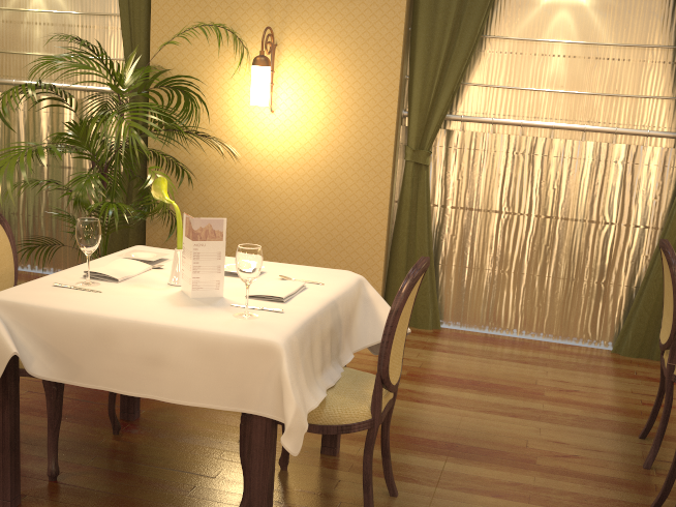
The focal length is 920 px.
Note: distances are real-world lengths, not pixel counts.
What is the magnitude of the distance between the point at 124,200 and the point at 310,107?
4.30ft

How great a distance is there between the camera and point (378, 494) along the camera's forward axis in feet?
11.3

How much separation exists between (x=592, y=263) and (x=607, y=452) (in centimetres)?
190

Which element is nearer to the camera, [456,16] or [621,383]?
[621,383]

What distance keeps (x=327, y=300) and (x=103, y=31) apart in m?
3.81

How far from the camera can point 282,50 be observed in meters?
5.77

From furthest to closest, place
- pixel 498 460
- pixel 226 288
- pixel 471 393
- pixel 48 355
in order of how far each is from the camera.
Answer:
pixel 471 393
pixel 498 460
pixel 226 288
pixel 48 355

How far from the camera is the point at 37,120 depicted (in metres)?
6.47

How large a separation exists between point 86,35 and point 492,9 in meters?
2.74

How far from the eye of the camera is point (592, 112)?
5.60 meters

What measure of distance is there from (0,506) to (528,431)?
231cm

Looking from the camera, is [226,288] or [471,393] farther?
[471,393]

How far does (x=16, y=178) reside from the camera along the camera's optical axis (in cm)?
659

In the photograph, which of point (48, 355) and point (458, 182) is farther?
point (458, 182)

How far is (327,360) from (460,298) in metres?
2.88

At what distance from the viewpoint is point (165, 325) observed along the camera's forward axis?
278 centimetres

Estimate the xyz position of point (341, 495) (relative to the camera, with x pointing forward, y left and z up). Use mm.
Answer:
(3397, -14, -906)

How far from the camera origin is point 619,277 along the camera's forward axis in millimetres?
5653

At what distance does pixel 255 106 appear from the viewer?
587cm

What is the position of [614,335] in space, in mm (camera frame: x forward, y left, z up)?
(5712, -1722, -513)

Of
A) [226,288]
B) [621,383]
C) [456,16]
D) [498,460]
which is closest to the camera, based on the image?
[226,288]

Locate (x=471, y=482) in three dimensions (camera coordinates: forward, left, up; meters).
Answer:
(3.59, -0.53, -0.91)

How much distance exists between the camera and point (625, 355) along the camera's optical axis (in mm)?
5562
